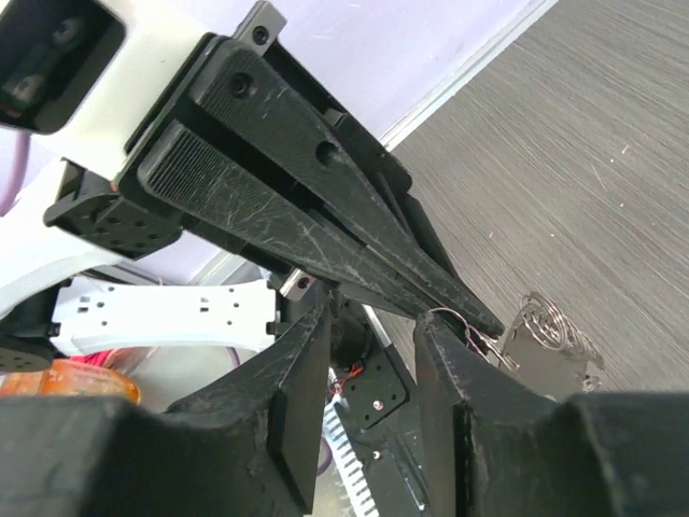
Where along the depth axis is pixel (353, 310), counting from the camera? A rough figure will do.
Pixel (353, 310) is at a depth of 58 centimetres.
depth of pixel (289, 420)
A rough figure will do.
The camera sees pixel (289, 420) at a depth of 8 centimetres.
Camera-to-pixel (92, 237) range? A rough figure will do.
The distance from the camera to pixel (92, 237) is 28 centimetres.
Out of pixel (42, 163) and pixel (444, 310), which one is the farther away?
Of pixel (42, 163) and pixel (444, 310), the camera is farther from pixel (42, 163).
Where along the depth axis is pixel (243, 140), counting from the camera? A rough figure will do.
The camera is separated from pixel (243, 140) by 15 centimetres.
